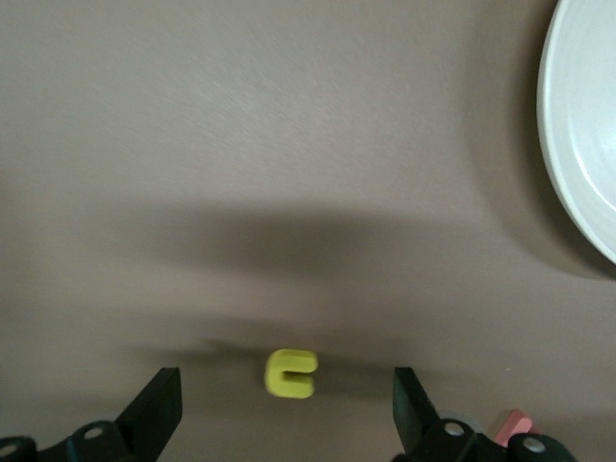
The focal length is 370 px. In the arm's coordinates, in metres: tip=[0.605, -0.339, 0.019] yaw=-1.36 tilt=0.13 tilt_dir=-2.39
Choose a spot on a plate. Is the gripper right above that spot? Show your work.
Plate: pixel (576, 96)
Spot straight below the gripper: (287, 342)
Offset right in the picture ≈ 0.141 m
Offset up in the picture ≈ 0.120 m
Picture right, in the arm's axes = (cos(yaw), sin(yaw)) = (cos(-1.36), sin(-1.36)) = (0.209, -0.978)
Picture up, in the arm's axes = (-sin(yaw), cos(yaw)) = (0.978, 0.209)
Move = offset right · picture right + offset up · picture up = 0.141 · (0.209, -0.978) + 0.120 · (0.978, 0.209) = (0.147, -0.113) m
Goal = tip + move = (0.605, -0.339) + (0.147, -0.113) = (0.752, -0.452) m
Length of the move = √(0.147² + (-0.113)²) = 0.185 m
Lined up (within 0.02 m)? 0.185 ≥ 0.02, so no
